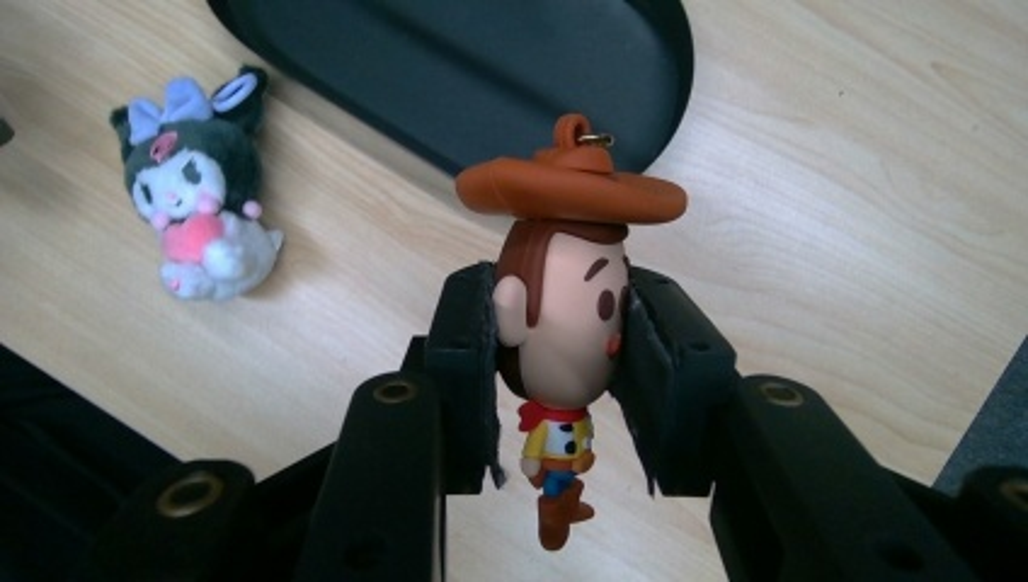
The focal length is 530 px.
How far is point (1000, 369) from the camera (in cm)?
29.3
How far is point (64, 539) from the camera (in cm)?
31.9
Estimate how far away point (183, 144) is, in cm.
26.9
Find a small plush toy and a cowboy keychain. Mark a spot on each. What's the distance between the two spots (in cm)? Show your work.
Small plush toy: pixel (190, 158), depth ≈ 26.7 cm
Cowboy keychain: pixel (573, 200), depth ≈ 8.6 cm
Offset across the image ≈ 18.2 cm
Depth offset = 26.7 − 8.6 = 18.1 cm
Distance = √(offset across the image² + depth offset²) = √(18.2² + 18.1²) = 25.7 cm
